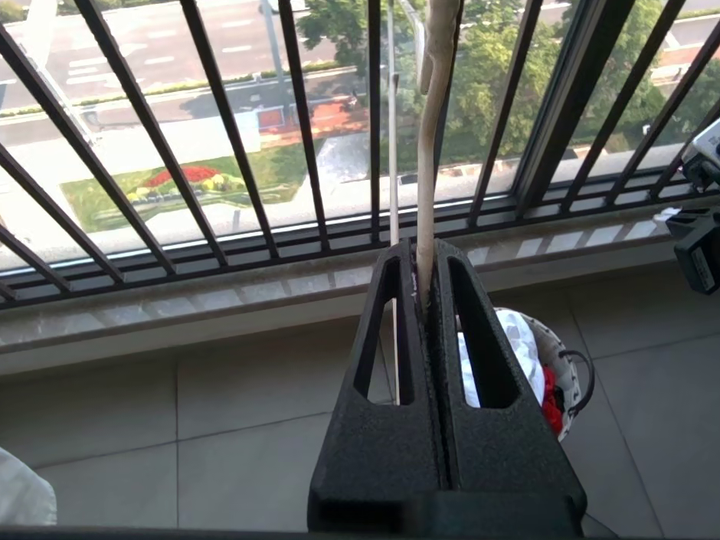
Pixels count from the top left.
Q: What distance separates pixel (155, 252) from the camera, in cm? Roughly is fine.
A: ~100 cm
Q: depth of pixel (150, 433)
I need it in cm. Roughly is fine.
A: ~120 cm
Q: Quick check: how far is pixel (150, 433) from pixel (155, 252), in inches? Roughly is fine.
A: ~19 in
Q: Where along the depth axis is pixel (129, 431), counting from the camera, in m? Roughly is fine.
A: ~1.20 m
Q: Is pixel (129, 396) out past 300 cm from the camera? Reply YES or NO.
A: NO
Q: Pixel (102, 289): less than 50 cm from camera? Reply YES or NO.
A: NO
